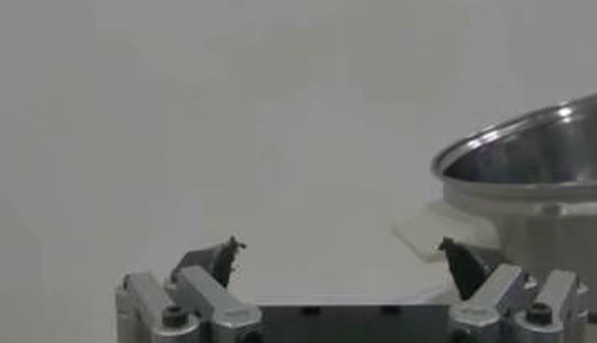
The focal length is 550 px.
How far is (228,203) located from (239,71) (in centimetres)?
16.0

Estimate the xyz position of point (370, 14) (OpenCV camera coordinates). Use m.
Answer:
(0.086, -0.187, 0.641)

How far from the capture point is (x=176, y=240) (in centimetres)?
68.2

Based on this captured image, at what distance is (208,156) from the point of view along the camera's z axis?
2.177 feet

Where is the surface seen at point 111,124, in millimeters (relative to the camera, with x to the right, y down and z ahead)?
(-220, -56, 649)

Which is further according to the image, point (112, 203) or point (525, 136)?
point (112, 203)

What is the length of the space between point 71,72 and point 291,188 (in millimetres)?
291

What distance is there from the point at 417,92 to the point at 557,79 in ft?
0.595

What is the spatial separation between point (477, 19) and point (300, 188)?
29.8 centimetres

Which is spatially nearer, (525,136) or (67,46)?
(525,136)

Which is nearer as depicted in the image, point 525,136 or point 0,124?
point 525,136

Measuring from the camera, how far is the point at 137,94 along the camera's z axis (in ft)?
2.112

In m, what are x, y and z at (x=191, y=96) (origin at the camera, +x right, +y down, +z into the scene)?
(-0.126, -0.089, 0.648)

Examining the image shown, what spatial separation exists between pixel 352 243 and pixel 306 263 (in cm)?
6.1

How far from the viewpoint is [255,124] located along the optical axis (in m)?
0.659

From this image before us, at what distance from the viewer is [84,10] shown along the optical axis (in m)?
0.621

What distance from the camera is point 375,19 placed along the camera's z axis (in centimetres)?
64.2

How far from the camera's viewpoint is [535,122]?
1.523 feet

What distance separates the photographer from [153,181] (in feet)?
2.185

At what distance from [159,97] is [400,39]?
29.5cm

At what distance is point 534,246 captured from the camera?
285mm
